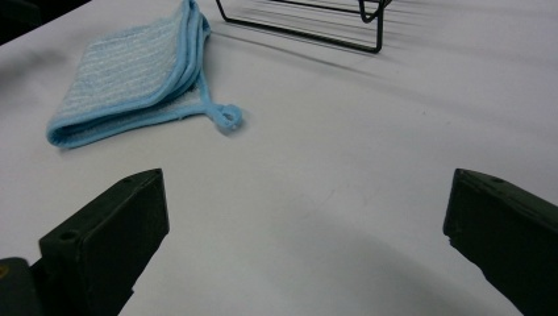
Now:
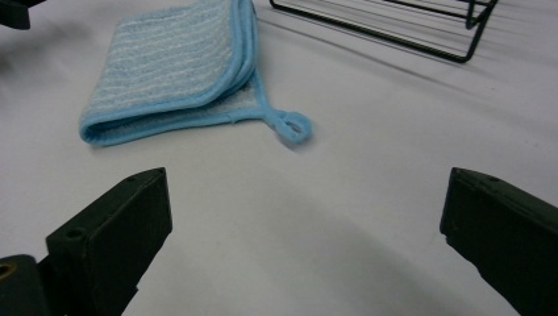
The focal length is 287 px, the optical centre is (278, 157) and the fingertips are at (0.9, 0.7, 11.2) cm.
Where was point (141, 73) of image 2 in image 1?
[104, 84]
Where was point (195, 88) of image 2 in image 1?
[145, 91]
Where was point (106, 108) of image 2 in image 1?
[70, 114]
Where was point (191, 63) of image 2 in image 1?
[145, 72]
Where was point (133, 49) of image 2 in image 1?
[99, 64]
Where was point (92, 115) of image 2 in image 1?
[58, 120]
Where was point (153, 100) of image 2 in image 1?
[109, 104]
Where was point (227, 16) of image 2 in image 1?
[176, 30]
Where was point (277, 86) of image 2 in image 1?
[220, 85]
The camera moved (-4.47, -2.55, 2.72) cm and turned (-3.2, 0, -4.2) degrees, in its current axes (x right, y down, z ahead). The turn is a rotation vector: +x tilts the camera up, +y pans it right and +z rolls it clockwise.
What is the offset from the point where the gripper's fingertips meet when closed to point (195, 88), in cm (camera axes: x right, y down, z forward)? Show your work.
In image 1: (145, 91)
Lens distortion: small
Corrected for the turn = (145, 91) rotated by (3.2, 0, 4.2) degrees = (149, 64)
Parallax in x = 149 - 195 = -46 px
Pixels from centre = 149 - 278 = -129 px
Depth = (focal length × move right - pixels from centre × move ahead) / parallax = (287 × (-4.47) - (-129) × 2.72) / (-46) = (-1282.89 - (-350.88)) / (-46) = -932.01 / (-46) = 20.3 cm
Right of the camera = (x - centre x) × depth / focal length = (195 - 278) × 20.3 / 287 = -5.9 cm
Down from the camera = (y - centre y) × depth / focal length = (88 - 157) × 20.3 / 287 = -4.9 cm
From the fingertips = (right, down, depth) - fingertips = (-5.9, -4.9, 20.3) - (0.9, 0.7, 11.2) = (-6.8, -5.6, 9.1) cm
Between the fingers? no
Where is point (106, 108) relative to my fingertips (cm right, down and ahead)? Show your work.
In image 1: (70, 114)
Lens distortion: small
Corrected for the turn = (70, 114) rotated by (3.2, 0, 4.2) degrees = (72, 82)
Parallax in x = 72 - 106 = -34 px
Pixels from centre = 72 - 278 = -206 px
Depth = (focal length × move right - pixels from centre × move ahead) / parallax = (287 × (-4.47) - (-206) × 2.72) / (-34) = (-1282.89 - (-560.32)) / (-34) = -722.57 / (-34) = 21.3 cm
Right of the camera = (x - centre x) × depth / focal length = (106 - 278) × 21.3 / 287 = -12.8 cm
Down from the camera = (y - centre y) × depth / focal length = (108 - 157) × 21.3 / 287 = -3.6 cm
From the fingertips = (right, down, depth) - fingertips = (-12.8, -3.6, 21.3) - (0.9, 0.7, 11.2) = (-13.7, -4.3, 10.1) cm
Between the fingers? no
